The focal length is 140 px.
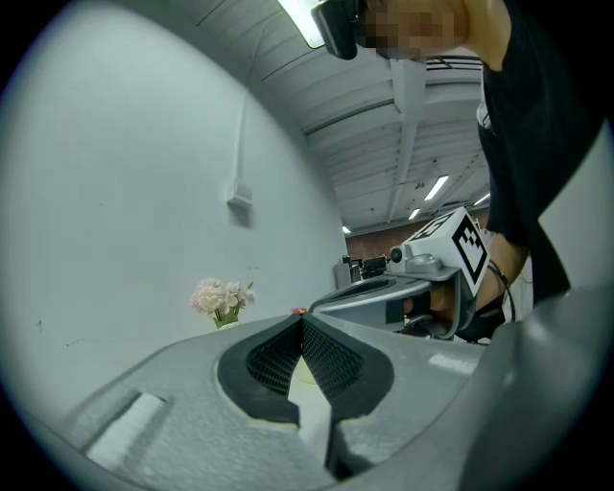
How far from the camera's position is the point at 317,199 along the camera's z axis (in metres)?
1.340

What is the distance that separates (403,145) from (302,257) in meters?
2.231

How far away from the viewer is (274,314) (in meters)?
0.529

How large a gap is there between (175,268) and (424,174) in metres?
3.729

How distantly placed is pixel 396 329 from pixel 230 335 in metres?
0.114

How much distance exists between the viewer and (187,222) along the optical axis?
0.323 meters

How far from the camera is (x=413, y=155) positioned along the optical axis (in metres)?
1.919

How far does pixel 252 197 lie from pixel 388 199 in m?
3.349

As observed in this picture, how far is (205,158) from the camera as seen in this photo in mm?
396

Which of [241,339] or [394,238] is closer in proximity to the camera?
[241,339]

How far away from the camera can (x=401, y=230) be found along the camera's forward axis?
3.710 metres

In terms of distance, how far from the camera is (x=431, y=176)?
7.831ft

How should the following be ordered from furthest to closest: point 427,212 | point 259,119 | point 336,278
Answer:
point 427,212 → point 336,278 → point 259,119

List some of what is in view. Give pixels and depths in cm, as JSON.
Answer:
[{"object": "pink flowers", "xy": [221, 299], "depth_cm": 22.4}]

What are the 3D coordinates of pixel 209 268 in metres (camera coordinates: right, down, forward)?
(-0.270, 0.071, 0.356)

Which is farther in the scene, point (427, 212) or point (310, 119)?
point (427, 212)

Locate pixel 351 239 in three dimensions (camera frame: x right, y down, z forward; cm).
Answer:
(128.1, -9.7, 401.4)

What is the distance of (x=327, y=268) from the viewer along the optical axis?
1.141m
